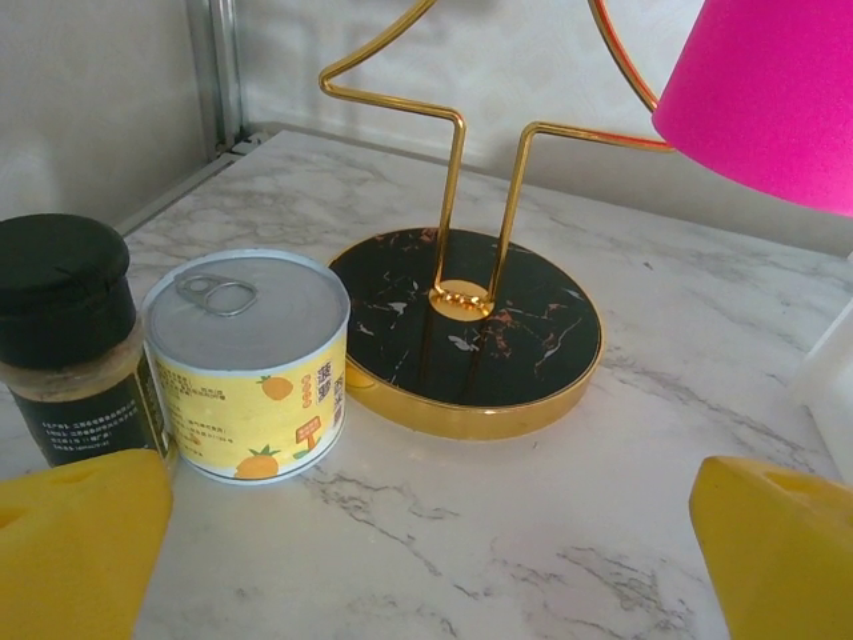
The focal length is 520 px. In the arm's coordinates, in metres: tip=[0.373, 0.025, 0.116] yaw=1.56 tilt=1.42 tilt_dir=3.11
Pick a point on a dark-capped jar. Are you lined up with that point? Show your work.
Dark-capped jar: at (67, 335)
Spot straight below the gripper: below the image
Gap right in the image ≈ -0.093 m
Gap up in the image ≈ 0.044 m
Image right, in the arm's axes = (cos(yaw), sin(yaw)) = (cos(1.56), sin(1.56)) = (0.011, 1.000)
Image up, in the arm's axes = (-sin(yaw), cos(yaw)) = (-1.000, 0.011)
Move = gap right · image right + gap up · image up = -0.093 · (0.011, 1.000) + 0.044 · (-1.000, 0.011) = (-0.045, -0.093) m
Goal = tip + move = (0.373, 0.025) + (-0.045, -0.093) = (0.328, -0.068) m
Distance to move = √((-0.045)² + (-0.093)²) = 0.103 m
Lined up (within 0.02 m)? 0.103 ≥ 0.02, so no
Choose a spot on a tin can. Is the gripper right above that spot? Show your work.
Tin can: at (247, 362)
Spot straight below the gripper: below the image
Gap right in the image ≈ -0.057 m
Gap up in the image ≈ 0.071 m
Image right, in the arm's axes = (cos(yaw), sin(yaw)) = (cos(1.56), sin(1.56)) = (0.011, 1.000)
Image up, in the arm's axes = (-sin(yaw), cos(yaw)) = (-1.000, 0.011)
Move = gap right · image right + gap up · image up = -0.057 · (0.011, 1.000) + 0.071 · (-1.000, 0.011) = (-0.072, -0.056) m
Goal = tip + move = (0.373, 0.025) + (-0.072, -0.056) = (0.301, -0.031) m
Distance to move = √((-0.072)² + (-0.056)²) = 0.091 m
Lined up (within 0.02 m)? 0.091 ≥ 0.02, so no
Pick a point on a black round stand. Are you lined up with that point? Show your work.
Black round stand: at (467, 314)
Spot straight below the gripper: below the image
Gap right in the image ≈ 0.028 m
Gap up in the image ≈ 0.160 m
Image right, in the arm's axes = (cos(yaw), sin(yaw)) = (cos(1.56), sin(1.56)) = (0.011, 1.000)
Image up, in the arm's axes = (-sin(yaw), cos(yaw)) = (-1.000, 0.011)
Move = gap right · image right + gap up · image up = 0.028 · (0.011, 1.000) + 0.160 · (-1.000, 0.011) = (-0.160, 0.030) m
Goal = tip + move = (0.373, 0.025) + (-0.160, 0.030) = (0.213, 0.055) m
Distance to move = √((-0.160)² + 0.030²) = 0.163 m
Lined up (within 0.02 m)? 0.163 ≥ 0.02, so no
